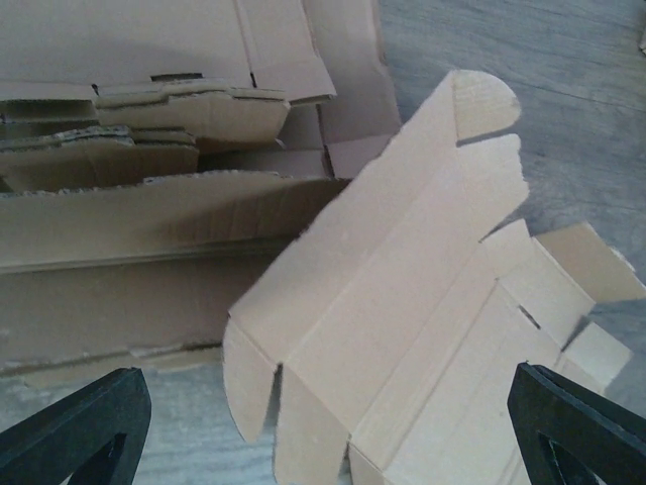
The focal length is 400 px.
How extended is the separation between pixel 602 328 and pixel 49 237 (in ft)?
1.47

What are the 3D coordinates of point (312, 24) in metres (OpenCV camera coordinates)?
(-0.011, -0.161, 0.285)

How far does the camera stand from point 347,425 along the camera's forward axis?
24.0 cm

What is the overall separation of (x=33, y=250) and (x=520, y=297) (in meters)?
0.35

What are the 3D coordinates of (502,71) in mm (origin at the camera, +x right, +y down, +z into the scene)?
(173, -173, 388)

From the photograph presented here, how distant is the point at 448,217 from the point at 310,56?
5.53 inches

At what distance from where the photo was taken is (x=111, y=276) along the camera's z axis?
0.21m

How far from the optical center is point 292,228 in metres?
0.23

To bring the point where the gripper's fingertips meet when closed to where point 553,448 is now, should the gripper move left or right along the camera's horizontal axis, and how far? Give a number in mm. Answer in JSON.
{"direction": "right", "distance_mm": 46}

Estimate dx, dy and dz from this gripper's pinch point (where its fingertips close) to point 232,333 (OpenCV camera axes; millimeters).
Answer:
(-37, -1, 57)

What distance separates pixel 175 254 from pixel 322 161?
0.12m

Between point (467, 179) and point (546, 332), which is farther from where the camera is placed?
point (546, 332)

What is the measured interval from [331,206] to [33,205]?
118mm

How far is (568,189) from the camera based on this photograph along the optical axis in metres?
0.40

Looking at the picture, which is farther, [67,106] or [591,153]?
[591,153]

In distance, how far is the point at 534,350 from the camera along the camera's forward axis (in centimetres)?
34.0

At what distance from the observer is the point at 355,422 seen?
0.805 ft

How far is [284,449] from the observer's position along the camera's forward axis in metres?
0.18

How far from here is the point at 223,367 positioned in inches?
5.79

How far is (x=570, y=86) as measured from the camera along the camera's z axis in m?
0.43

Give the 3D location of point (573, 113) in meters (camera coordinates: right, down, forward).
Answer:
(0.265, -0.142, 0.420)

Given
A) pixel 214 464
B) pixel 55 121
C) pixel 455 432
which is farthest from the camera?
pixel 455 432

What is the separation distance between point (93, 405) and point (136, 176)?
0.15 m

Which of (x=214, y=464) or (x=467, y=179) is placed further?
(x=467, y=179)

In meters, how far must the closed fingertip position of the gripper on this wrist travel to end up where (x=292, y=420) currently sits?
0.11

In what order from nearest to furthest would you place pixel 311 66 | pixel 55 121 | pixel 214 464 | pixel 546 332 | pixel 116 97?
1. pixel 116 97
2. pixel 55 121
3. pixel 214 464
4. pixel 311 66
5. pixel 546 332

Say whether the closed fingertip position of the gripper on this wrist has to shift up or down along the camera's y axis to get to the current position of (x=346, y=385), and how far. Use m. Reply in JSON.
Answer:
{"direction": "down", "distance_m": 0.046}
